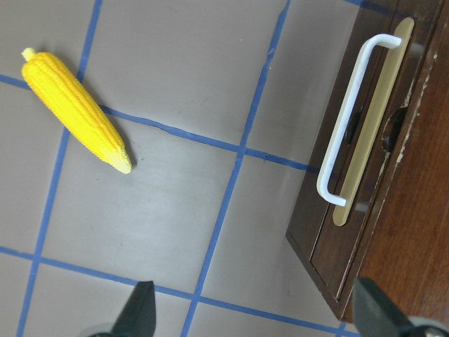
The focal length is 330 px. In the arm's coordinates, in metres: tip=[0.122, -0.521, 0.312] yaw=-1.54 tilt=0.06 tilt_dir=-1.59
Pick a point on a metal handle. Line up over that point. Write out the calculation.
Metal handle: pixel (389, 41)
Spot straight below the gripper: (222, 183)
Offset right in the picture ≈ 0.152 m
Offset up in the picture ≈ 0.155 m
Picture right, in the arm's axes = (cos(yaw), sin(yaw)) = (cos(-1.54), sin(-1.54)) = (0.031, -1.000)
Picture up, in the arm's axes = (-sin(yaw), cos(yaw)) = (1.000, 0.031)
Move = offset right · picture right + offset up · picture up = 0.152 · (0.031, -1.000) + 0.155 · (1.000, 0.031) = (0.160, -0.147) m
New position = tip + move = (0.122, -0.521) + (0.160, -0.147) = (0.282, -0.668) m
Length of the move = √(0.160² + (-0.147)²) = 0.217 m
Lined up to begin with (within 0.02 m)? 0.217 ≥ 0.02, so no
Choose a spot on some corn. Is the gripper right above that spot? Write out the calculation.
Corn: pixel (45, 74)
Spot straight below the gripper: (222, 183)
Offset right in the picture ≈ -0.217 m
Offset up in the picture ≈ 0.153 m
Picture right, in the arm's axes = (cos(yaw), sin(yaw)) = (cos(-1.54), sin(-1.54)) = (0.031, -1.000)
Picture up, in the arm's axes = (-sin(yaw), cos(yaw)) = (1.000, 0.031)
Move = offset right · picture right + offset up · picture up = -0.217 · (0.031, -1.000) + 0.153 · (1.000, 0.031) = (0.146, 0.222) m
New position = tip + move = (0.122, -0.521) + (0.146, 0.222) = (0.268, -0.299) m
Length of the move = √(0.146² + 0.222²) = 0.266 m
Lined up (within 0.02 m)? 0.266 ≥ 0.02, so no
